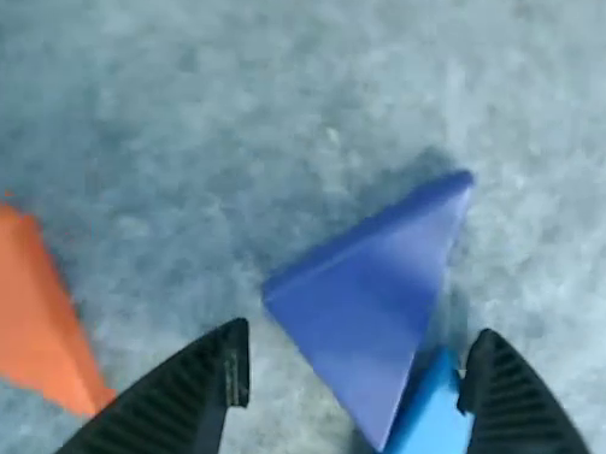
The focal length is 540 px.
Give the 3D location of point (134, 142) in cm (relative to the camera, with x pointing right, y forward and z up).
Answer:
(-3.4, 11.1, 1.7)

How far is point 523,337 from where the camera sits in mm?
123

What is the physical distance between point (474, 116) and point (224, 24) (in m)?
0.05

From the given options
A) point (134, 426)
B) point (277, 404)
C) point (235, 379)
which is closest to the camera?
point (134, 426)

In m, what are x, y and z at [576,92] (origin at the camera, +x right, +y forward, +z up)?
(0.052, 0.106, 0.026)

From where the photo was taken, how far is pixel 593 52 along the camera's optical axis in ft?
0.34

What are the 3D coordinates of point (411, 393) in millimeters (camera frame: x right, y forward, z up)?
(25, 124, -38)

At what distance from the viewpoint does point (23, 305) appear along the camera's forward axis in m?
0.11

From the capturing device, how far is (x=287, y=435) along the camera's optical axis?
0.13 m

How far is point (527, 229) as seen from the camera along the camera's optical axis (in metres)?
0.12

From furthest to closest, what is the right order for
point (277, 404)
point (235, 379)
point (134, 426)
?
point (277, 404) → point (235, 379) → point (134, 426)

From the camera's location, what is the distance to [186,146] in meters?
0.11

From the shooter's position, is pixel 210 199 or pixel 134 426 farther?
pixel 210 199

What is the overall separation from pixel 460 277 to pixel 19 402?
0.11 m

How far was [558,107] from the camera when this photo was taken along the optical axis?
0.11 m

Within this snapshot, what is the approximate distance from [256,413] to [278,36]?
0.09 meters

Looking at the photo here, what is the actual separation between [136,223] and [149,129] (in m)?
0.02

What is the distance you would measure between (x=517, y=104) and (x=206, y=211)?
0.07 m

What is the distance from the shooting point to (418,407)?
0.390ft

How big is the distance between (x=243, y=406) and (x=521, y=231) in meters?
0.07

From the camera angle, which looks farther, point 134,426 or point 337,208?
point 337,208

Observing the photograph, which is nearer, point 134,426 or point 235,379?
point 134,426

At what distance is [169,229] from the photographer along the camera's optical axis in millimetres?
116
